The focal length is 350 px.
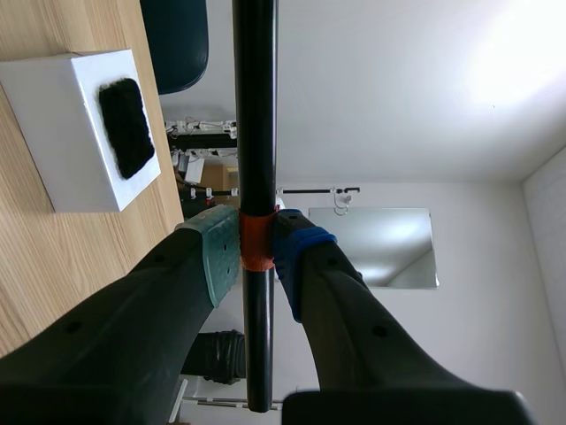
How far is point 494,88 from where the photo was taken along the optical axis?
5.640ft

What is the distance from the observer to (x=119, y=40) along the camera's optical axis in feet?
1.673

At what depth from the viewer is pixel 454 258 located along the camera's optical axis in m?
2.600

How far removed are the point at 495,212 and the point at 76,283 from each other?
291.3cm

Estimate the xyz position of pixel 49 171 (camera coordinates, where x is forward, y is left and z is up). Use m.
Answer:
(0.358, 0.250, 0.041)

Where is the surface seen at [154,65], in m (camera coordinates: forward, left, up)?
(0.644, 0.252, 0.273)

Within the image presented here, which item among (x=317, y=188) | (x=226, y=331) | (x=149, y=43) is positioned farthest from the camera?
(x=317, y=188)

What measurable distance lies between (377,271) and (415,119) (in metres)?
1.180

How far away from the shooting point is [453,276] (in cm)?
256.8

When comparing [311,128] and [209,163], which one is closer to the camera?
[311,128]

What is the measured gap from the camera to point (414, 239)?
2.670m

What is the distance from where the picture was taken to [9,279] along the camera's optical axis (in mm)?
327

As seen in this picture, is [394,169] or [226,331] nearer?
[226,331]

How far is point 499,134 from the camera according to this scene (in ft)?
6.843

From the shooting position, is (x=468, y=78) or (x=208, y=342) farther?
(x=208, y=342)

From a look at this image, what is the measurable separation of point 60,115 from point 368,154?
7.233 ft

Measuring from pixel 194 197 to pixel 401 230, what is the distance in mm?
1593

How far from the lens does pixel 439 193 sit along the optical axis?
2739 mm

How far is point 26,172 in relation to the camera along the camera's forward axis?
347 millimetres

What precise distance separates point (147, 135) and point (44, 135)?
0.105 m

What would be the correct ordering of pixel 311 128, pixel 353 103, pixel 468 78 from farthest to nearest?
1. pixel 311 128
2. pixel 353 103
3. pixel 468 78

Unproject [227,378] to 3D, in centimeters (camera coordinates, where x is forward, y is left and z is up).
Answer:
(222.5, 39.4, -108.6)

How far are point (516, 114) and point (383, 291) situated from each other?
4.724 feet
